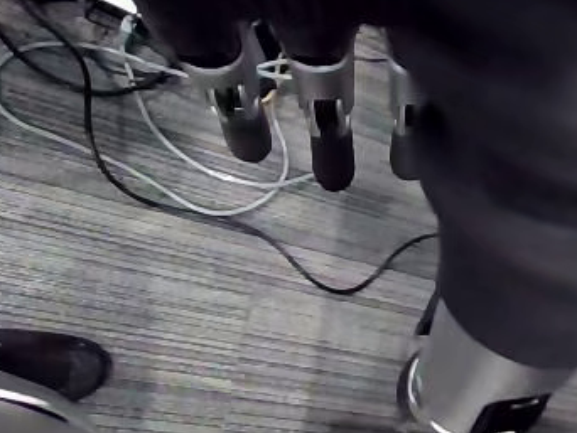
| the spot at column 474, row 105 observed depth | 0.065 m |
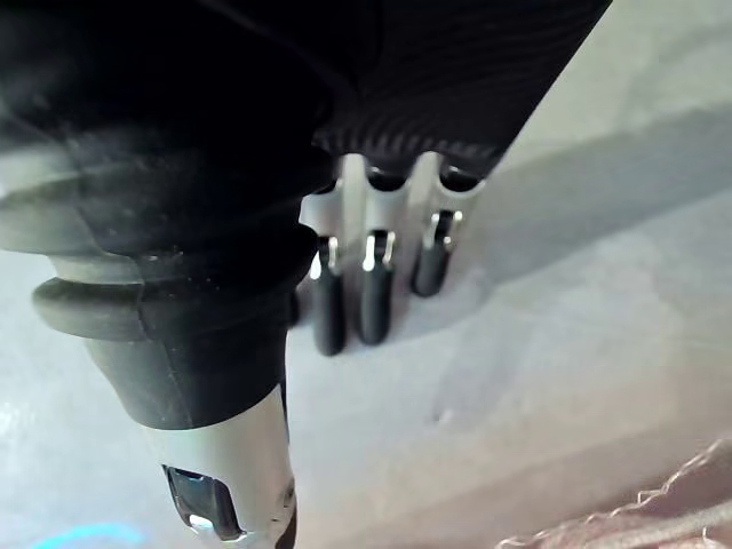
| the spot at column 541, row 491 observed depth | 0.166 m |
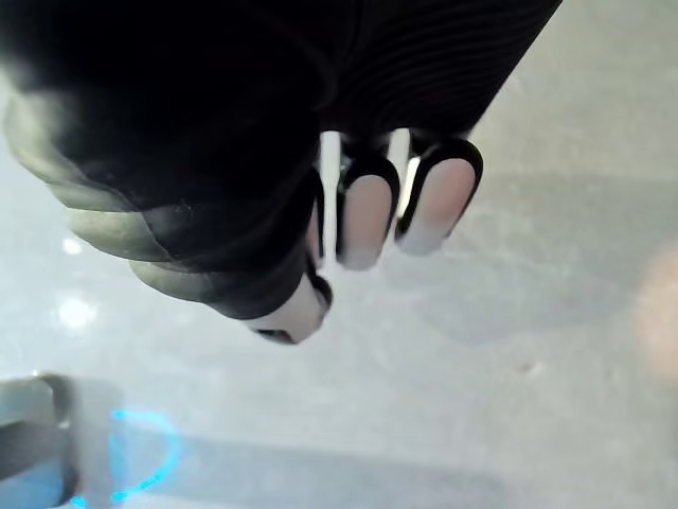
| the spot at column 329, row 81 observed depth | 0.061 m |
